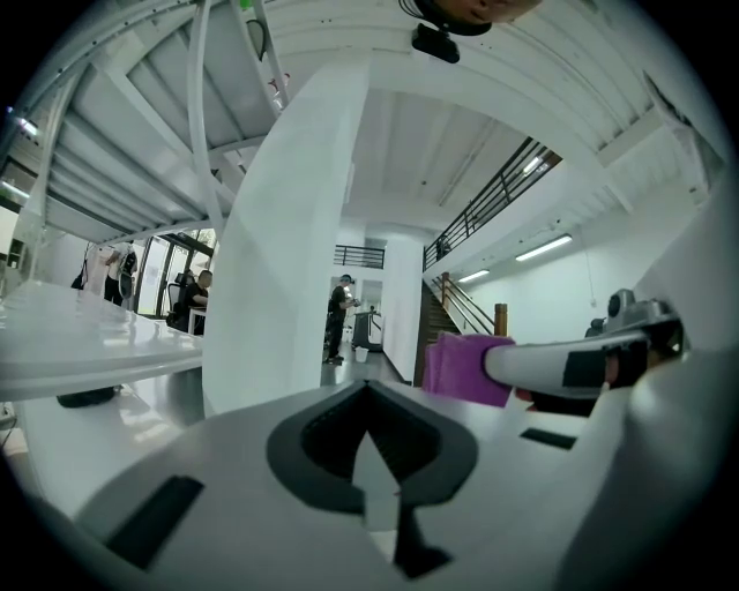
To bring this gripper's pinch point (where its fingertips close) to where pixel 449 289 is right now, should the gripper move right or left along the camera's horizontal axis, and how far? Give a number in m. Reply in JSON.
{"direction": "right", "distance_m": 2.059}

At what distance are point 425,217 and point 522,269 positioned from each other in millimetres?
3677

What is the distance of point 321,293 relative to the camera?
0.444 m

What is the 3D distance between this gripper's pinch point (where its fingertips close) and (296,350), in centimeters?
22.6

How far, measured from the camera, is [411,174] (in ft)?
14.581

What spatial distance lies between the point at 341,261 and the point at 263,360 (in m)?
6.198

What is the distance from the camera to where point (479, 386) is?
0.372 ft

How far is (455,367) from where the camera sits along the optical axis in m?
0.124

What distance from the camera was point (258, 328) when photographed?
284 mm

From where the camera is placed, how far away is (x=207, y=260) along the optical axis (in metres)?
4.569

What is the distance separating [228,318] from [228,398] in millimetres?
164

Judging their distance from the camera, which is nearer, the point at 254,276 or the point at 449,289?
the point at 254,276

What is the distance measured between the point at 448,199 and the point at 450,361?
644.5 cm

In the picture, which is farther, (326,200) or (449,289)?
(449,289)

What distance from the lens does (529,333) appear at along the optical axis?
269.8 centimetres

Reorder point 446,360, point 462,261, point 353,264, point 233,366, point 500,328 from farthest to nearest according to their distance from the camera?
point 353,264 > point 462,261 > point 500,328 > point 233,366 > point 446,360

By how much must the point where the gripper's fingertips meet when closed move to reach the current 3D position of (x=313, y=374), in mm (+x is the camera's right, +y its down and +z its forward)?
(-150, 153, 315)

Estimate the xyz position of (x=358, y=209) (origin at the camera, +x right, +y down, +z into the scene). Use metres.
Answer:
(-0.338, -3.174, 5.972)

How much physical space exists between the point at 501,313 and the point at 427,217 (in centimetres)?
445.8

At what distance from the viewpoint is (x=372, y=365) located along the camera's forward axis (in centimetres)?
316.2

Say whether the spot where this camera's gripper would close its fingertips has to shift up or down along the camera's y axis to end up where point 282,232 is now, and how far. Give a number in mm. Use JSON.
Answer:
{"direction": "up", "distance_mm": 178}

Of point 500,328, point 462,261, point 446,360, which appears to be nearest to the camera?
point 446,360

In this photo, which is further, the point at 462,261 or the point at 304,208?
the point at 462,261

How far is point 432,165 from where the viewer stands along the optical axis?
4.004m

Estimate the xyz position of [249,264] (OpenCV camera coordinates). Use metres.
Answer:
(-0.227, -0.061, 0.298)

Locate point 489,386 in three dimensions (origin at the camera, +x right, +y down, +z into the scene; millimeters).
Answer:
(94, 70, 111)

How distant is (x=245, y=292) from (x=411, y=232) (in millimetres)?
6544
